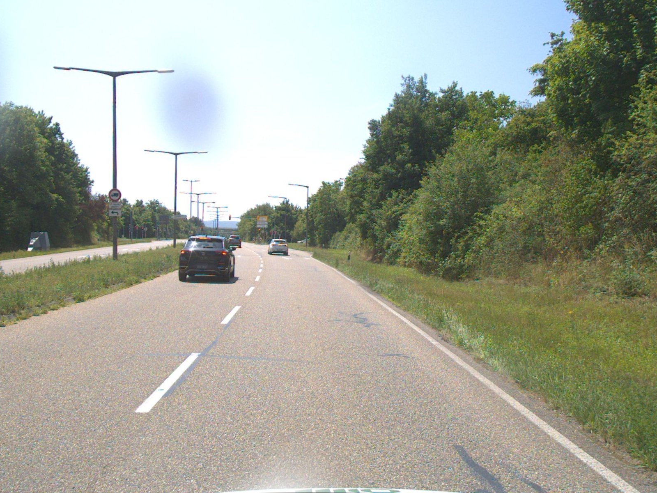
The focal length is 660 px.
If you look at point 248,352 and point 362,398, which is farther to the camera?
point 248,352

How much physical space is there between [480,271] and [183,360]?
19.5m

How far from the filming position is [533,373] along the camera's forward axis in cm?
737

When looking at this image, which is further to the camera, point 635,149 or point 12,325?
point 635,149

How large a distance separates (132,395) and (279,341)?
3940mm

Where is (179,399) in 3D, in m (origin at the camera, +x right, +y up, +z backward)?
(-1.45, -1.41, -6.41)

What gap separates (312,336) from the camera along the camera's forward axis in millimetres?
10797

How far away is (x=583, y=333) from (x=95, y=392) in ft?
28.3

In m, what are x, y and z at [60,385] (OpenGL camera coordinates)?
(-2.80, -1.38, -6.87)

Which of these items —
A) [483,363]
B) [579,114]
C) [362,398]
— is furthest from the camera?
[579,114]

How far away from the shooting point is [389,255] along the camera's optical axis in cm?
4413

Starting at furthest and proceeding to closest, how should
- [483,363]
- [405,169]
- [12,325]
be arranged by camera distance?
[405,169] → [12,325] → [483,363]

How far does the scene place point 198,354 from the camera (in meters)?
8.88

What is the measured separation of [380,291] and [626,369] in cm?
1264

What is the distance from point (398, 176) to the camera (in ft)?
158

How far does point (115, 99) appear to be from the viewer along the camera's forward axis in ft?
103

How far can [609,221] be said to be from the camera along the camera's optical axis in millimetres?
18183

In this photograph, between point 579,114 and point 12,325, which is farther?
point 579,114

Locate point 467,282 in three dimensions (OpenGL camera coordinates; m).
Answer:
(5.65, -1.40, -27.24)

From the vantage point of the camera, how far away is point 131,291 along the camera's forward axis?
60.3 ft

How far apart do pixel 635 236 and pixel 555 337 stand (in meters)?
9.03

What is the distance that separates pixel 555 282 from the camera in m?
20.3

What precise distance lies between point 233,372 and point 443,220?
73.0 feet
